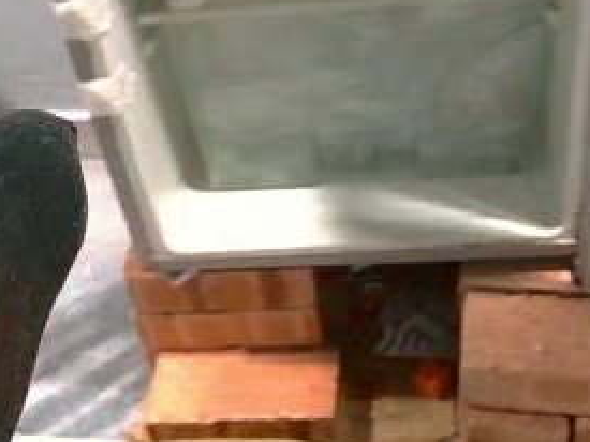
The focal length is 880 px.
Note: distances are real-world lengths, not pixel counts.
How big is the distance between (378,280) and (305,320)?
180 millimetres

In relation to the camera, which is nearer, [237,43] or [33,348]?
[33,348]

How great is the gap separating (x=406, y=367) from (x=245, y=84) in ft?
1.311

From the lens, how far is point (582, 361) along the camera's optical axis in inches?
31.43

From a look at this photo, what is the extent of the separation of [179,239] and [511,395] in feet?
1.157

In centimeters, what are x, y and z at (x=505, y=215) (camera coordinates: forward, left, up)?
(86.3, -20.8, 0.6)

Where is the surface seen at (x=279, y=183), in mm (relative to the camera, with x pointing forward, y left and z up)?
(919, 16, 41)

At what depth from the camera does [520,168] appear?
2.919 feet

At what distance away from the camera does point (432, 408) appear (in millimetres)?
991

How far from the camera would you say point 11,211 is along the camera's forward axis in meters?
0.079

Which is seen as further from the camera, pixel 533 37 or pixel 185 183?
pixel 185 183

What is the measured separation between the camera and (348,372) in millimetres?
1013

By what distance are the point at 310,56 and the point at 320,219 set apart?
0.561 feet

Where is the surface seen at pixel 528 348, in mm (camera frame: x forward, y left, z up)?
(816, -215, -116)

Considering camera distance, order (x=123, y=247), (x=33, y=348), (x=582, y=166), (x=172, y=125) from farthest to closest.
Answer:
(x=123, y=247), (x=172, y=125), (x=582, y=166), (x=33, y=348)

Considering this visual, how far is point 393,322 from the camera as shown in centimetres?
107.7

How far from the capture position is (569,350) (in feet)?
2.651

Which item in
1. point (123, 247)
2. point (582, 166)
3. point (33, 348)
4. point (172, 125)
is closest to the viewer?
point (33, 348)

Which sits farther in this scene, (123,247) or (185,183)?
(123,247)

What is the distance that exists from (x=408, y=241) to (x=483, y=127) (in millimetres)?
137

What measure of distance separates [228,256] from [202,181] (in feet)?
0.300

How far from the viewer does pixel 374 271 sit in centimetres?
111.9

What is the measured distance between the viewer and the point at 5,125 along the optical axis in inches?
3.37
